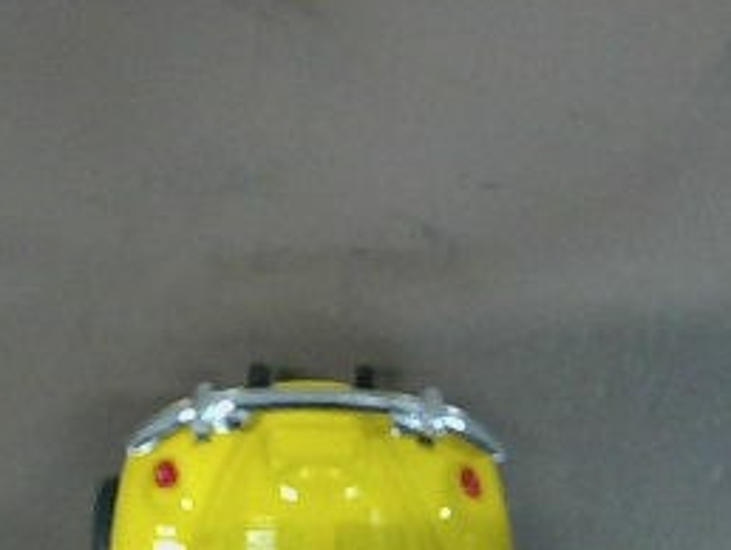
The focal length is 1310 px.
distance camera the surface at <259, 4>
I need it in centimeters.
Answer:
13.8 centimeters
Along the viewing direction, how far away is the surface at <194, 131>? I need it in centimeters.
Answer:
14.3 centimeters
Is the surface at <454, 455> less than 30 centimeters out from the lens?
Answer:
Yes
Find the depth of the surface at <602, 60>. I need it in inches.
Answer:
5.7 inches
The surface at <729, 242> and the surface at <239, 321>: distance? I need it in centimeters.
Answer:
5.6 centimeters
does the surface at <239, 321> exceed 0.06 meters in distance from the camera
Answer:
Yes
